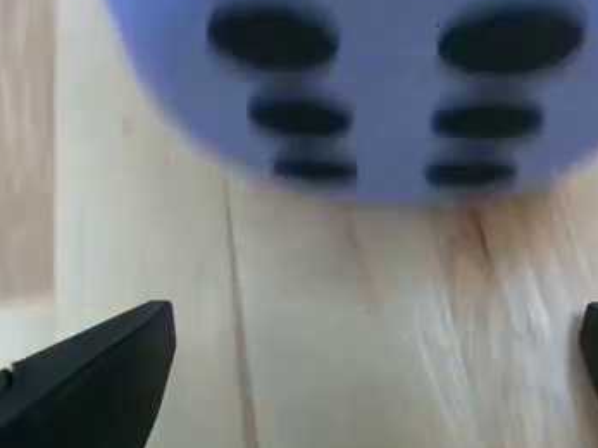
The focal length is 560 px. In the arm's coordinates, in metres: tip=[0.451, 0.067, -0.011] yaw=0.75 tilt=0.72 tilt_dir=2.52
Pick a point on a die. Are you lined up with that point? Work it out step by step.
Die: pixel (407, 37)
Spot straight below the gripper: (384, 324)
Gap right in the image: about 0.008 m
Gap up in the image: about 0.024 m
Image right, in the arm's axes = (cos(yaw), sin(yaw)) = (cos(0.75), sin(0.75)) = (0.732, 0.682)
Image up, in the arm's axes = (-sin(yaw), cos(yaw)) = (-0.682, 0.732)
Move = gap right * image right + gap up * image up = 0.008 * (0.732, 0.682) + 0.024 * (-0.682, 0.732) = (-0.011, 0.023) m
Goal = tip + move = (0.451, 0.067) + (-0.011, 0.023) = (0.440, 0.090) m
Distance to move = sqrt((-0.011)^2 + 0.023^2) = 0.025 m
Lined up (within 0.02 m)? 0.025 >= 0.02, so no
